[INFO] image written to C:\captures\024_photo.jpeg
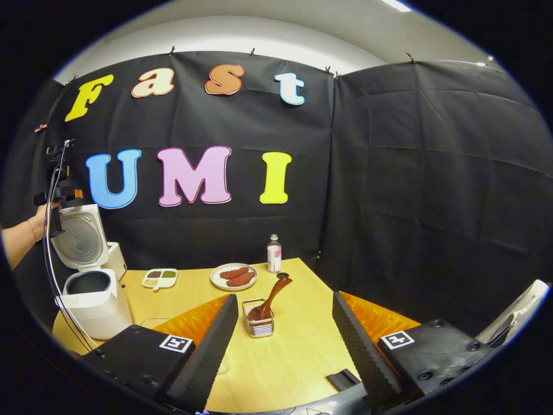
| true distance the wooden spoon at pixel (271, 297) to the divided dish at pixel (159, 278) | 52.5 cm. |
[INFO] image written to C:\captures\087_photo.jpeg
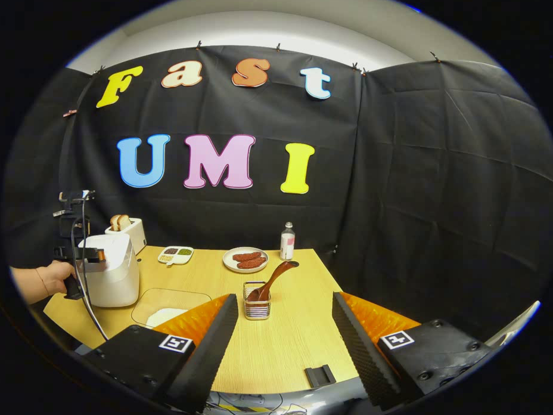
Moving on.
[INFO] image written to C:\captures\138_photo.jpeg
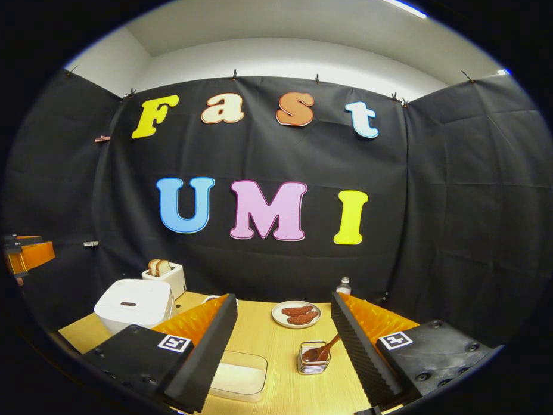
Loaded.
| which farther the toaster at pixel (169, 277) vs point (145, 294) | The toaster at pixel (169, 277). |
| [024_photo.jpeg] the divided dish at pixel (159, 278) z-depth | 65.2 cm. |
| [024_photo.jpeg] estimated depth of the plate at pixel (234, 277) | 73.1 cm. |
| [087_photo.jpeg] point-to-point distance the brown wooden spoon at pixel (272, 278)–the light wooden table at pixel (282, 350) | 23.2 cm. |
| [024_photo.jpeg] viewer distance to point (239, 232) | 96.0 cm. |
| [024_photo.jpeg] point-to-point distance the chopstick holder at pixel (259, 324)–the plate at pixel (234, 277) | 34.7 cm. |
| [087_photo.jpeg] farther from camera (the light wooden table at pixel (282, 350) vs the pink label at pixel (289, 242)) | The pink label. |
